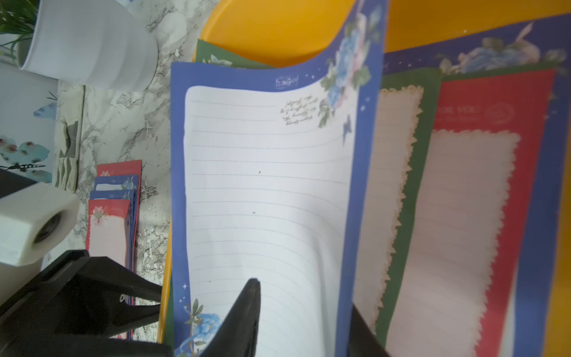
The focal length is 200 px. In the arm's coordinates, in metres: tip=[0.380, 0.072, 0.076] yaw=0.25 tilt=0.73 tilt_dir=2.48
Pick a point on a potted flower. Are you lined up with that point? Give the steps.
Potted flower: at (80, 41)
Where the gripper would land, going straight down: (307, 274)
Gap right in the image: about -0.256 m
Gap up in the image: about 0.199 m
Image right, in the arm's axes = (cos(yaw), sin(yaw)) = (cos(0.25), sin(0.25)) = (0.969, 0.247)
Image up, in the arm's axes = (-sin(yaw), cos(yaw)) = (-0.247, 0.969)
Move = gap right * image right + gap up * image up = -0.256 * (0.969, 0.247) + 0.199 * (-0.247, 0.969) = (-0.297, 0.130) m
Goal = tip + move = (0.380, 0.072) + (-0.297, 0.130) = (0.083, 0.202) m
Distance to move = sqrt((-0.297)^2 + 0.130^2) = 0.324 m
Lined up (within 0.02 m)? 0.324 >= 0.02, so no
